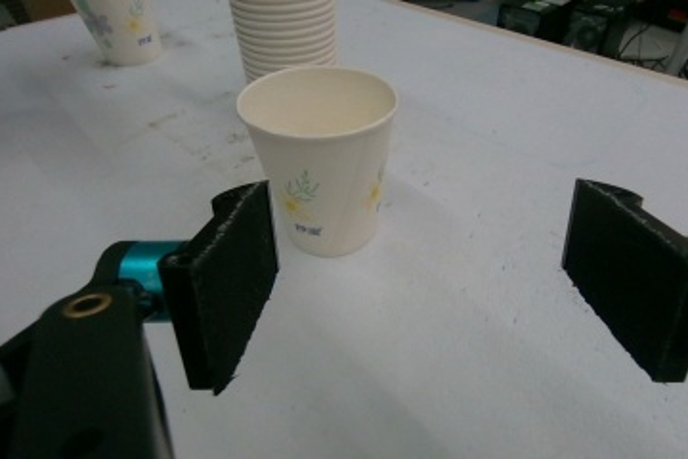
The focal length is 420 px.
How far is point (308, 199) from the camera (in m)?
0.199
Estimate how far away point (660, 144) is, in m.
0.313
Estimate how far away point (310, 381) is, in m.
0.177
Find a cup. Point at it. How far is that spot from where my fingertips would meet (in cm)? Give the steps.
Where the fingertips would meet: at (420, 253), depth ≈ 11.2 cm
Cup: at (316, 109), depth ≈ 22.5 cm
Ahead = object depth − fingertip depth = 22.5 − 11.2 = 11.3 cm
Right of the fingertips ≈ -4.7 cm
Down from the fingertips ≈ -7.1 cm
Straight-line distance = √(ahead² + right² + down²) = √(11.3² + (-4.7)² + (-7.1)²) = 14.1 cm
